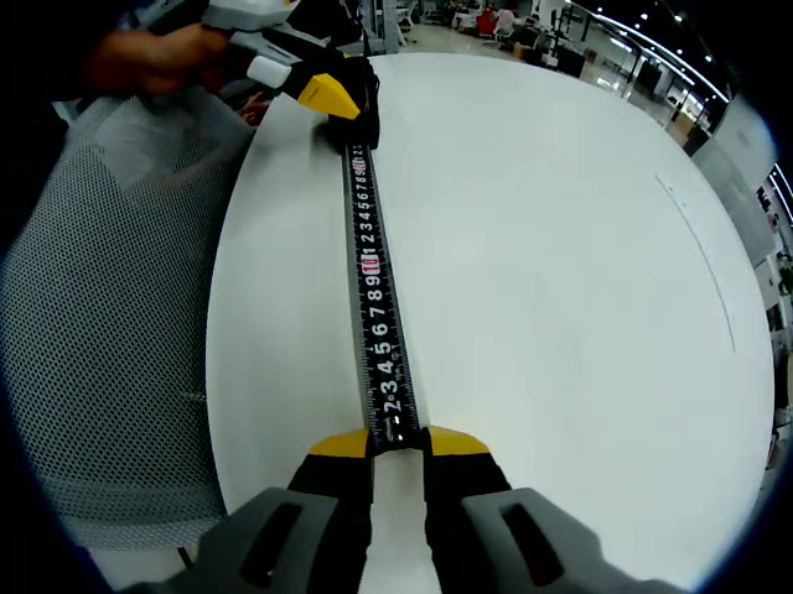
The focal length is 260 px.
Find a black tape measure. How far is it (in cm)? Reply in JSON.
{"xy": [384, 368], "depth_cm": 12.4}
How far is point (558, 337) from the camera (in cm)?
14.2
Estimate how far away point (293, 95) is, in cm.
13.9
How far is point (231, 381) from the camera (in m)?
0.137
